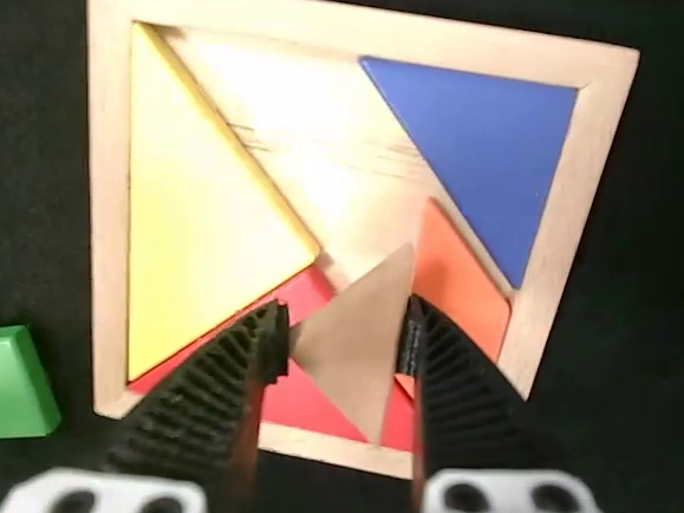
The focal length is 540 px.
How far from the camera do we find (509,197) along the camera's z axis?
13.1 cm

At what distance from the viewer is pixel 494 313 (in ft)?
0.47

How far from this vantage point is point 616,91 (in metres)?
0.12

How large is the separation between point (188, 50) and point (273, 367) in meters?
0.08

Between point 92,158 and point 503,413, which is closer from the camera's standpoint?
point 503,413

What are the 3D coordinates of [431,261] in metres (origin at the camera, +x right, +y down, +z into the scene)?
(0.023, 0.001, 0.139)

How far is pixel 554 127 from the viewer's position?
4.85 inches

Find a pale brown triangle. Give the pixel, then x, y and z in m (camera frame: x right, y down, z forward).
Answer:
(359, 336), at (0.004, 0.018, 0.118)

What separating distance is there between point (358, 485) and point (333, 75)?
0.412 ft

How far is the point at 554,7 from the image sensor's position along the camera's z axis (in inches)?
4.81

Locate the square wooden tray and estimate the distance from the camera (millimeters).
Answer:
[109,207], 148 millimeters

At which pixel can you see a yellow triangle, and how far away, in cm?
[196, 219], 14.5 cm

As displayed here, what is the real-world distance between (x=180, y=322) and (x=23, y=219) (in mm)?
54

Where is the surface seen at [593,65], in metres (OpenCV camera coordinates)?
(0.055, -0.042, 0.117)

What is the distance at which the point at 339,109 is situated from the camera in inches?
5.15

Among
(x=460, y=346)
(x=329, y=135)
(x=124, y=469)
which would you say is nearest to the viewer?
(x=124, y=469)

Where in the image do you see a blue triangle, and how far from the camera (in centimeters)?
[490, 145], 12.7 centimeters

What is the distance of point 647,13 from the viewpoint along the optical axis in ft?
0.39

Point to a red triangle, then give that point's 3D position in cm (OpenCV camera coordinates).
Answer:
[313,401], at (-0.8, 4.3, 15.9)

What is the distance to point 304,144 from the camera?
136 millimetres

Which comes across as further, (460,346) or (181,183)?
(181,183)

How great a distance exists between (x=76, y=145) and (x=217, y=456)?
0.333 ft
